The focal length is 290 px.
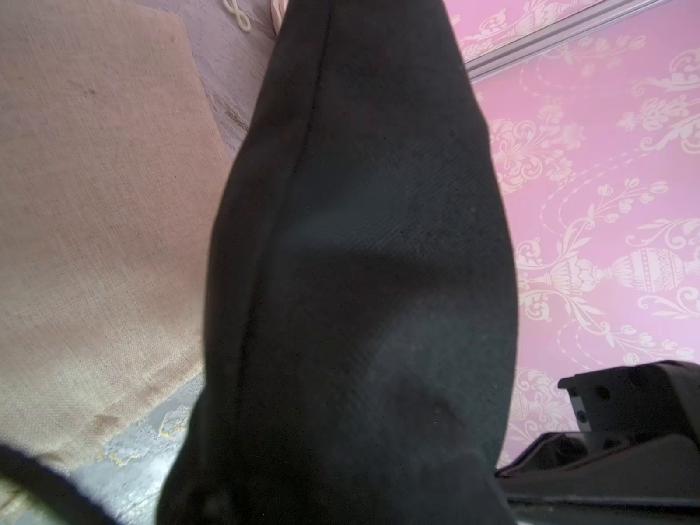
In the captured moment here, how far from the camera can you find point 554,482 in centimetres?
11.9

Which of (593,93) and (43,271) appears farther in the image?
(593,93)

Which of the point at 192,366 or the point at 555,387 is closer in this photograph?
the point at 192,366

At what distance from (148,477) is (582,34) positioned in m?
0.93

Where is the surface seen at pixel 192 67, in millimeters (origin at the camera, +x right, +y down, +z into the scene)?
(-132, -154, 238)

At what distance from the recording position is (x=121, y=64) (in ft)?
0.63

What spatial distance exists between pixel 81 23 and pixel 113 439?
0.24 meters

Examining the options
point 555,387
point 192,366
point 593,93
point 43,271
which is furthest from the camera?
point 555,387

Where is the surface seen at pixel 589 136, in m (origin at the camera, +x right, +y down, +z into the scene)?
(0.494, -0.246, 0.638)

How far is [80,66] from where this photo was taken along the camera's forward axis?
6.81 inches

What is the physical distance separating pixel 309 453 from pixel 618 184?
804 millimetres

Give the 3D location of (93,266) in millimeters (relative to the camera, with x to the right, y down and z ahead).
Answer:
(-154, 2, 168)

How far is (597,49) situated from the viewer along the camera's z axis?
24.40 inches

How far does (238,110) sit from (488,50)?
0.66 metres

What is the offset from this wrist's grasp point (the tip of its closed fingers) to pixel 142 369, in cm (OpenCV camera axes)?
(-12.9, 1.6, 8.9)

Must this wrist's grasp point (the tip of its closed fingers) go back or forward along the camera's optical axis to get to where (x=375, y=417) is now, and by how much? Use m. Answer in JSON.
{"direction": "back", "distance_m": 0.035}

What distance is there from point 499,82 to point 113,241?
2.712 feet

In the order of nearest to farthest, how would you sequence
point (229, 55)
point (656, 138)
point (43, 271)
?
point (43, 271) → point (229, 55) → point (656, 138)

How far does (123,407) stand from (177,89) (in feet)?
0.71

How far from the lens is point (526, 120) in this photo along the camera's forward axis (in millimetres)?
690

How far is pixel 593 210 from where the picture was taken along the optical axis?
2.111 ft

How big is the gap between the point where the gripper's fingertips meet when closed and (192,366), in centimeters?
16.3

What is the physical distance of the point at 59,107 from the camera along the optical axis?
0.16 metres

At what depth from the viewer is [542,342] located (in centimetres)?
70.9

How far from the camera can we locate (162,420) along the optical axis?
0.629 ft

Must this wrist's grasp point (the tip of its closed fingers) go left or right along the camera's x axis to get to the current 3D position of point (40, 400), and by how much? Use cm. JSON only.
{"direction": "left", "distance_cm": 15.5}
